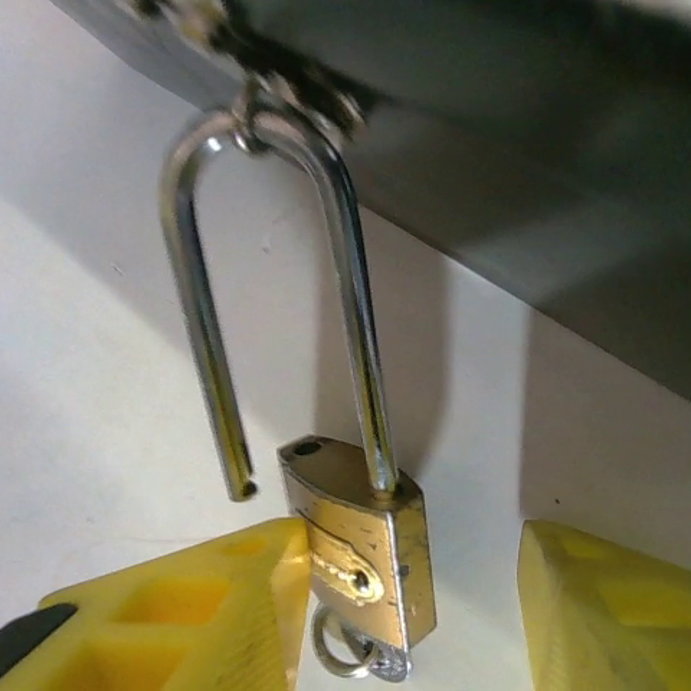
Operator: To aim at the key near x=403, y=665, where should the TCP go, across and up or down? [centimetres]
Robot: Move the gripper 0.2 centimetres left and 2.2 centimetres down.
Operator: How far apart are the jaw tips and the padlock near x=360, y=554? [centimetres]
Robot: I estimate 1.3 centimetres.
